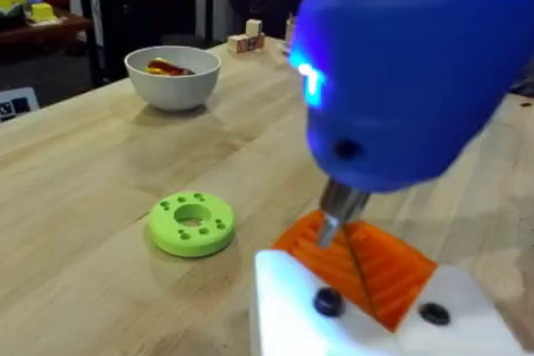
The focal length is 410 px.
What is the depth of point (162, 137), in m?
0.599
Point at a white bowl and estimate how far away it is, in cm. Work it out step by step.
Pixel: (169, 92)
Edges: (129, 78), (217, 78)
Apparent size = 217 − 129 = 88 px
Physical size ≈ 13.1 cm
Depth = focal length × physical size ÷ apparent size = 410 × 13.1 ÷ 88 = 61.0 cm
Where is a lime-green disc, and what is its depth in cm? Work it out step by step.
Pixel: (189, 217)
Edges: (149, 224), (234, 224)
Apparent size = 234 − 149 = 85 px
Physical size ≈ 8.5 cm
Depth = focal length × physical size ÷ apparent size = 410 × 8.5 ÷ 85 = 41.0 cm
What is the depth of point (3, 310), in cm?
34.3
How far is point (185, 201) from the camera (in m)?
0.442
